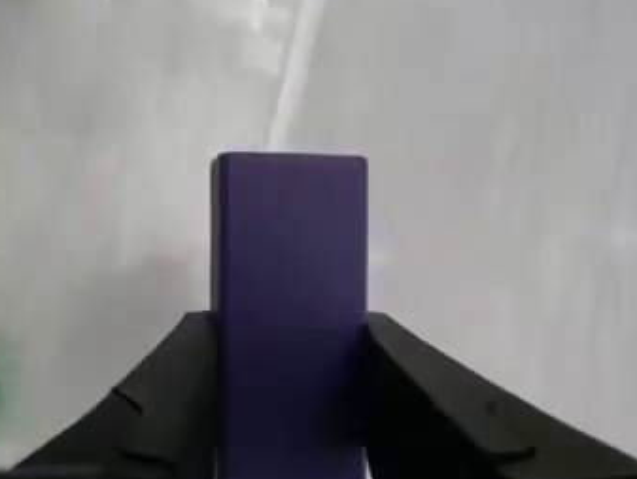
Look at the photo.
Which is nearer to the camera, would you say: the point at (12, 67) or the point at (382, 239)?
the point at (12, 67)
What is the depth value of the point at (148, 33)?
204 mm
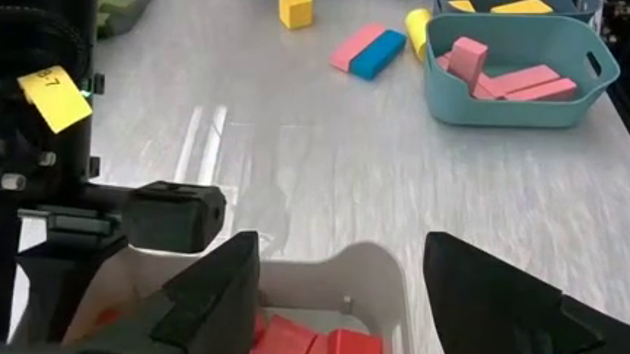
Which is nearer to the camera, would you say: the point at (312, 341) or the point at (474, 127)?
the point at (312, 341)
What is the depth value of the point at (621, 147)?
457 mm
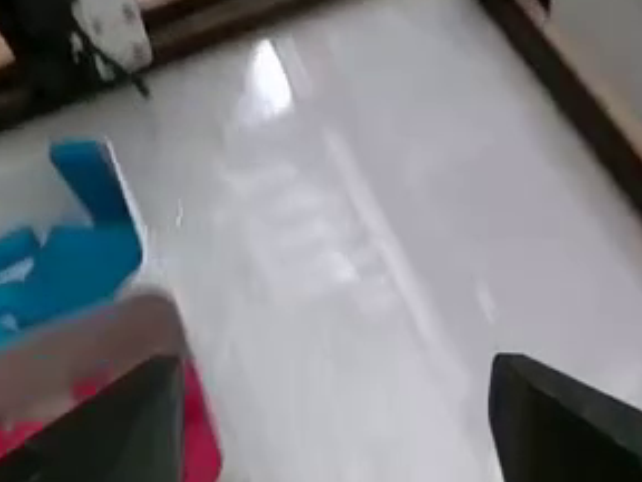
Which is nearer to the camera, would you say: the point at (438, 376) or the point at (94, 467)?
the point at (94, 467)
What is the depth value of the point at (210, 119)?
613 mm
